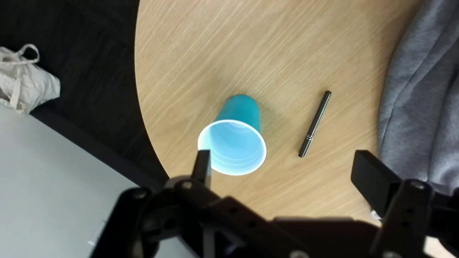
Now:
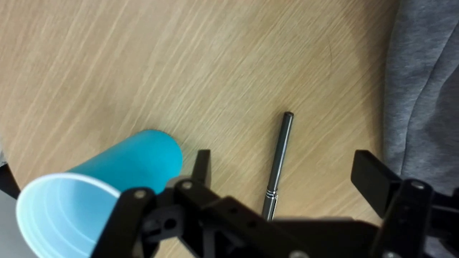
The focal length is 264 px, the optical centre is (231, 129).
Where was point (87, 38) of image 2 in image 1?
[213, 38]
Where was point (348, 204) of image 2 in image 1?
[352, 145]
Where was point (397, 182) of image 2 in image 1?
on the gripper
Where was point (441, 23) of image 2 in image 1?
[419, 55]
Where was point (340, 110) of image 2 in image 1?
[358, 92]
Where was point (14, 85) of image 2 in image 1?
[157, 61]
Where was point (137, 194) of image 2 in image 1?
on the gripper
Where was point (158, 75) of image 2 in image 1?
[253, 63]
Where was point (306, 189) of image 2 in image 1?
[329, 135]
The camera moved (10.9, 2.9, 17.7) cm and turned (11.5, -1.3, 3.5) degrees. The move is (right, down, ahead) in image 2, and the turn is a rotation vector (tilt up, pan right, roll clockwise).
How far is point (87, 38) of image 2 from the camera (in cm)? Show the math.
Match in image 1: (213, 38)
Lens distortion: small
Without the rotation = (213, 38) rotated by (-11.5, 1.3, -3.5) degrees = (216, 95)
Parallax in x = 216 - 87 = 129 px
Pixels from centre = 216 - 231 = -15 px
Depth = (focal length * move right - pixels from centre * move ahead) / parallax = (264 * 10.9 - (-15) * 17.7) / 129 = (2877.6 - (-265.5)) / 129 = 3143.1 / 129 = 24.4 cm
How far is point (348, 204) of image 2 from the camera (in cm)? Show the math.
Match in image 1: (352, 145)
Lens distortion: small
Without the rotation = (352, 145) rotated by (-11.5, 1.3, -3.5) degrees = (366, 192)
Parallax in x = 366 - 348 = 18 px
Pixels from centre = 366 - 231 = 135 px
Depth = (focal length * move right - pixels from centre * move ahead) / parallax = (264 * 10.9 - 135 * 17.7) / 18 = (2877.6 - 2389.5) / 18 = 488.1 / 18 = 27.1 cm
